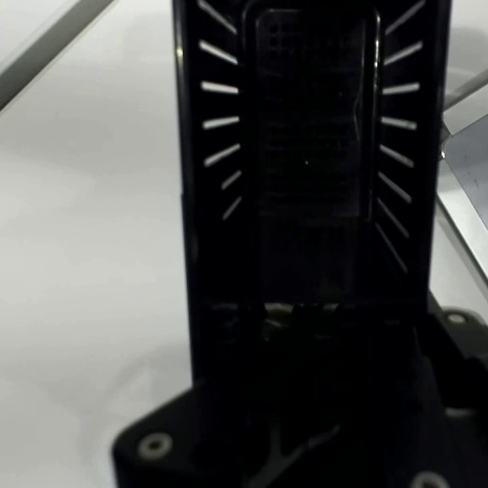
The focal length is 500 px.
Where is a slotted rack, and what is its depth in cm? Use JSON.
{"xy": [311, 75], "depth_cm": 19.9}
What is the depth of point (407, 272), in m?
0.142
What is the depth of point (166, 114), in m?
0.265
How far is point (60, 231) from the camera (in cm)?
28.9
